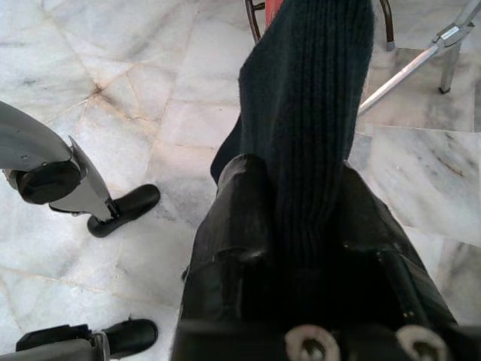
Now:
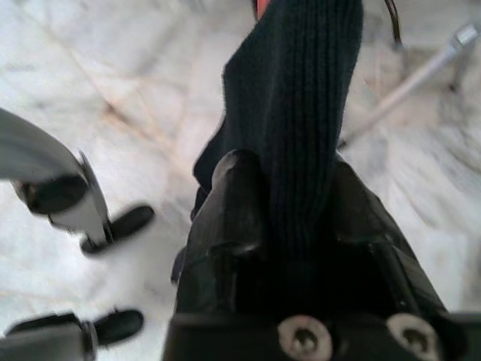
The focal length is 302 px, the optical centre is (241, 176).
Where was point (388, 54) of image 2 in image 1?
[380, 53]
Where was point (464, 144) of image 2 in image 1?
[448, 147]
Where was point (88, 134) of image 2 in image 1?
[73, 113]
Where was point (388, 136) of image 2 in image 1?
[373, 135]
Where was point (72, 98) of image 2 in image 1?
[60, 78]
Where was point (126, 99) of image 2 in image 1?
[115, 82]
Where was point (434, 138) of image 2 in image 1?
[419, 138]
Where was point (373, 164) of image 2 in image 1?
[356, 160]
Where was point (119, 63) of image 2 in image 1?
[111, 46]
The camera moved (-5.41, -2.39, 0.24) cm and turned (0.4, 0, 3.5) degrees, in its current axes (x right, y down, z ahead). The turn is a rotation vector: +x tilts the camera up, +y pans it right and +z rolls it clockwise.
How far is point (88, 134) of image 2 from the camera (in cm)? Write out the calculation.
In image 1: (73, 113)
Lens distortion: small
Corrected for the turn = (73, 113) rotated by (-0.4, 0, -3.5) degrees = (70, 126)
Shift in x = 70 − 88 = -18 px
Pixels from centre = 70 − 241 = -171 px
Depth = (focal length × move right − pixels from centre × move ahead) ÷ shift = (302 × (-5.41) − (-171) × 0.24) ÷ (-18) = (-1633.82 − (-41.04)) ÷ (-18) = -1592.78 ÷ (-18) = 88.5 cm
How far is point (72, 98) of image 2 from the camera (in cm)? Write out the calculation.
In image 1: (60, 78)
Lens distortion: small
Corrected for the turn = (60, 78) rotated by (-0.4, 0, -3.5) degrees = (55, 92)
Shift in x = 55 − 72 = -17 px
Pixels from centre = 55 − 241 = -186 px
Depth = (focal length × move right − pixels from centre × move ahead) ÷ shift = (302 × (-5.41) − (-186) × 0.24) ÷ (-17) = (-1633.82 − (-44.64)) ÷ (-17) = -1589.18 ÷ (-17) = 93.5 cm
